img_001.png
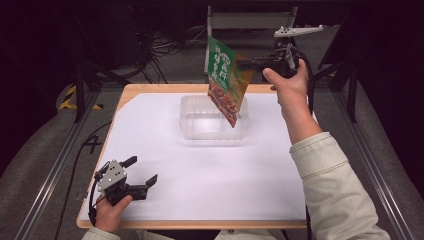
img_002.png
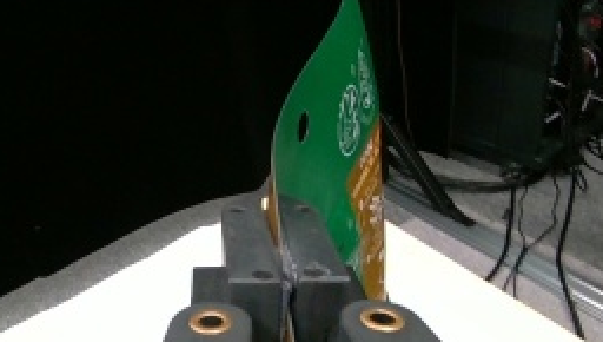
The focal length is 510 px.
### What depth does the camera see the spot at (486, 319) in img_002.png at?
0.50 metres

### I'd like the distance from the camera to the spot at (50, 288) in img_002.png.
1.53 metres

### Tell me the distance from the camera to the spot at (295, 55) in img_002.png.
1.52 metres

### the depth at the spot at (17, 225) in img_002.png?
1.30 metres

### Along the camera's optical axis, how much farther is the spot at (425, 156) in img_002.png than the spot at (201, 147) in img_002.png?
0.41 metres

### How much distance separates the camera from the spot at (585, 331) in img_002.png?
1.29 metres

